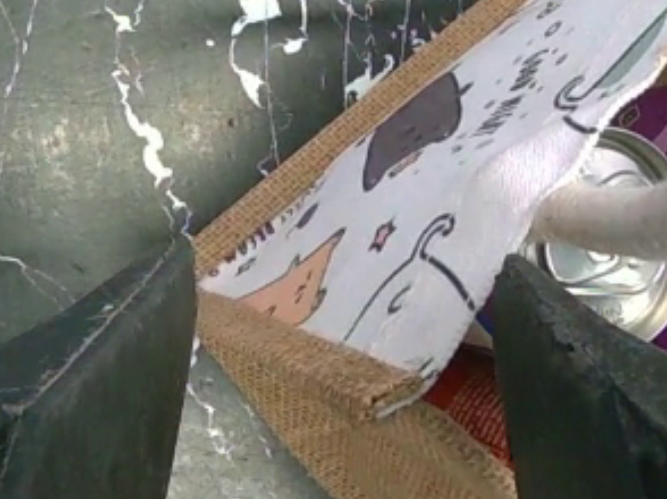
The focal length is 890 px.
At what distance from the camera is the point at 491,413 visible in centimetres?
23.0

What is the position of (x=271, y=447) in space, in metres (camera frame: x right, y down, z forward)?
(-0.020, 0.065, 0.302)

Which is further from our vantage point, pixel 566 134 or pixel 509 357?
pixel 566 134

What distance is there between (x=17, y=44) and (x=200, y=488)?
0.493ft

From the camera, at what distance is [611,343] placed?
0.335ft

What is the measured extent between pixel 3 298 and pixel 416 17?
0.545 ft

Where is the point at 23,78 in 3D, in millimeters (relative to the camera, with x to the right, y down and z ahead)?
(-93, -51, 264)

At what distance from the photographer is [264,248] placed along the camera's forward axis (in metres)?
0.273

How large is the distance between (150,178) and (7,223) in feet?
0.146

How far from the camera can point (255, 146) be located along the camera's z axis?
293 millimetres

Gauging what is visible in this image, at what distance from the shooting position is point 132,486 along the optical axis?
11.4 centimetres

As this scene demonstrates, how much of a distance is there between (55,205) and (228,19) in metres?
0.081

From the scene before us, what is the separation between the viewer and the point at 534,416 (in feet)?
0.387

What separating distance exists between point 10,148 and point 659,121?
0.210 m

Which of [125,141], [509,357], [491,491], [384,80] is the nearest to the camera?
[509,357]

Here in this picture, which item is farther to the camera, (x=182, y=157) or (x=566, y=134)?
(x=182, y=157)

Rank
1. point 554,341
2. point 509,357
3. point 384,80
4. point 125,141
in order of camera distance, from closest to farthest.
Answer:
point 554,341 < point 509,357 < point 125,141 < point 384,80

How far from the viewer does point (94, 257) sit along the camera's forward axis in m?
0.276

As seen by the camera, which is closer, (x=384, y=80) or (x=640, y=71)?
(x=640, y=71)

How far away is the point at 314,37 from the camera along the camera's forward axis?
0.298 m

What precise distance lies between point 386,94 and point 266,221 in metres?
0.061

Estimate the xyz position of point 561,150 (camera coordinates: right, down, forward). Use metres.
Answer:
(0.044, -0.019, 0.172)

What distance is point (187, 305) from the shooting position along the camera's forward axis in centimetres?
14.6
